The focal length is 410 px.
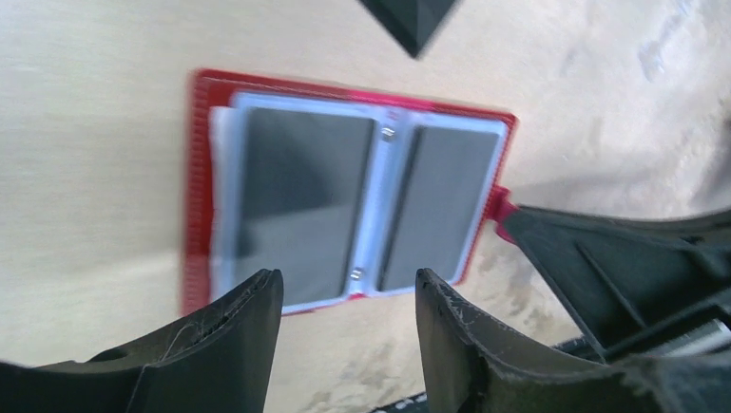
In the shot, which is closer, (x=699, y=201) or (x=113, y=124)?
(x=113, y=124)

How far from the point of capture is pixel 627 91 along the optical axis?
0.262 metres

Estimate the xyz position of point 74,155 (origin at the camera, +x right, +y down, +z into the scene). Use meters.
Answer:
(-0.092, -0.016, 0.128)

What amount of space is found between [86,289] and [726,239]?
0.842 feet

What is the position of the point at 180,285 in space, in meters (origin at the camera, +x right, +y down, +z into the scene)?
(-0.074, 0.032, 0.164)

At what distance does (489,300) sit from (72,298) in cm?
23.8

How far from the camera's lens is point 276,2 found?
139mm

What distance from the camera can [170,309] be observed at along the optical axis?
6.54 inches

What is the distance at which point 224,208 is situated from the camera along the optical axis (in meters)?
0.156

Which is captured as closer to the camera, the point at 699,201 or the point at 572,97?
the point at 572,97

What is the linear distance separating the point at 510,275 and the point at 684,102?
19.0cm

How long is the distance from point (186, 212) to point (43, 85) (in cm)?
5.7

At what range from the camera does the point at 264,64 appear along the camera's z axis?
0.476 feet

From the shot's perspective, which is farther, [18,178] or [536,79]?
[536,79]

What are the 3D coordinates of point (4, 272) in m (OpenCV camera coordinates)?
(-0.117, 0.022, 0.132)

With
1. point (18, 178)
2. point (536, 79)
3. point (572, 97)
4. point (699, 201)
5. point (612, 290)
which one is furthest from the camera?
point (699, 201)

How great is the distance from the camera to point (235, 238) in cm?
16.0

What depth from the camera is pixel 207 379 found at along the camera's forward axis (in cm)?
7.8

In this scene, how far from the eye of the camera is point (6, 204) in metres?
0.125

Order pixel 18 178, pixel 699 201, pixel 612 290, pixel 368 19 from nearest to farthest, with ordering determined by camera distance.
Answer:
pixel 18 178, pixel 368 19, pixel 612 290, pixel 699 201

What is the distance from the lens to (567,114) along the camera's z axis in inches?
9.44

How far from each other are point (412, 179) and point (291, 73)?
7.0 centimetres

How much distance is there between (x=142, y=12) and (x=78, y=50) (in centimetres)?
2.1
